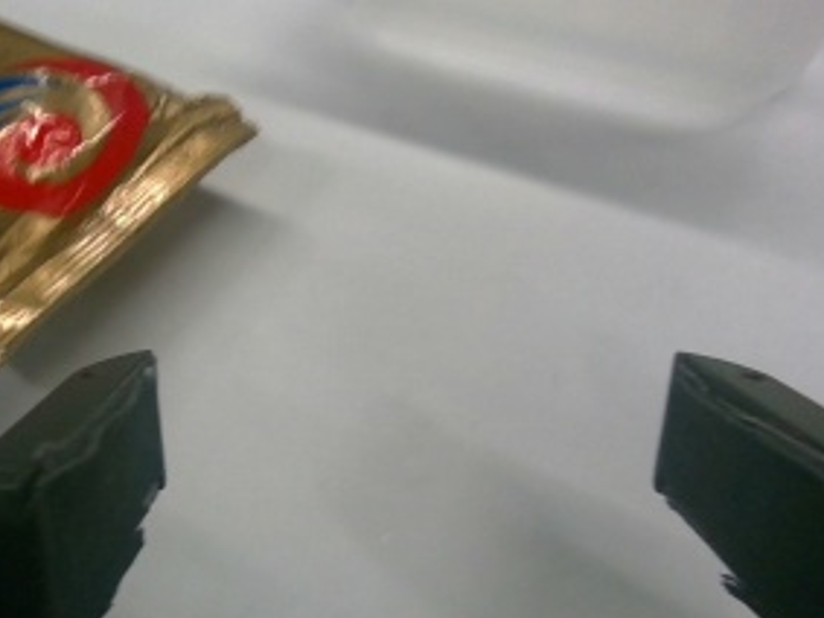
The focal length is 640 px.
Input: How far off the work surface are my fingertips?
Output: The tips are 32 millimetres up.
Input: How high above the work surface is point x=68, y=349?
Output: It's 0 millimetres up.
